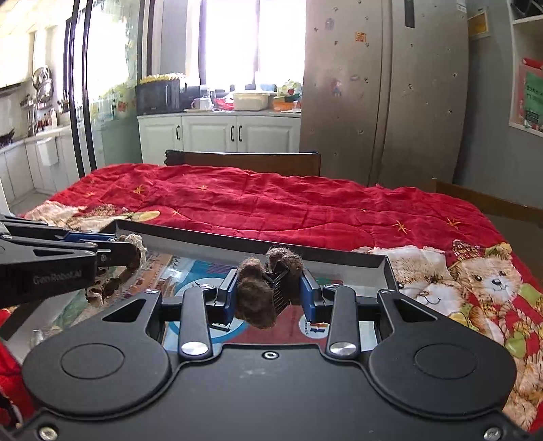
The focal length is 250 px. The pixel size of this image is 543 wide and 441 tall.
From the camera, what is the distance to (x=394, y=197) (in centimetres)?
44.3

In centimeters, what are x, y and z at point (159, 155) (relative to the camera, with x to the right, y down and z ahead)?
(-90.7, -48.2, 190.4)

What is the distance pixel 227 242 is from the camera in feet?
0.850

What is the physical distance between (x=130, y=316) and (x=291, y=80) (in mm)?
1887

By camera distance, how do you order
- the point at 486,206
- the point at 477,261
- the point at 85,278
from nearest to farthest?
the point at 85,278 < the point at 477,261 < the point at 486,206

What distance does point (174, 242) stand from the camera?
26.9 cm

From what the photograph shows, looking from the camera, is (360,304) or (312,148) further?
(312,148)

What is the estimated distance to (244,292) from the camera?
12.1cm

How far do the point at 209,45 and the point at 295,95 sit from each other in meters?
1.016

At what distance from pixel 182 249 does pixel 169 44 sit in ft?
7.819

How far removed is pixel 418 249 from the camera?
0.947ft

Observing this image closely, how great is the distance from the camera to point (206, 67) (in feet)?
6.446

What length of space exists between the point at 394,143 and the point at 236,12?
1.756 m

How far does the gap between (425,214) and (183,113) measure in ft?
5.799

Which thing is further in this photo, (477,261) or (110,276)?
(477,261)

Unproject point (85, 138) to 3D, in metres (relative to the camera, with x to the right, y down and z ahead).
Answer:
(-1.350, -0.553, 1.430)

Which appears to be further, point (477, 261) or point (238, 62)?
point (238, 62)

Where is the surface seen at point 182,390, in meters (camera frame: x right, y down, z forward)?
(-0.018, 0.037, 0.041)

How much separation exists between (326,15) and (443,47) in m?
0.633

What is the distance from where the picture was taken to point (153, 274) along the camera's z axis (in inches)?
9.52

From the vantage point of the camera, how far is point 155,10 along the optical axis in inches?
62.74

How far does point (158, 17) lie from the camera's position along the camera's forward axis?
1662 mm

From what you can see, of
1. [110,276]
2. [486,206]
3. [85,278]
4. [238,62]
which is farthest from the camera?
[238,62]
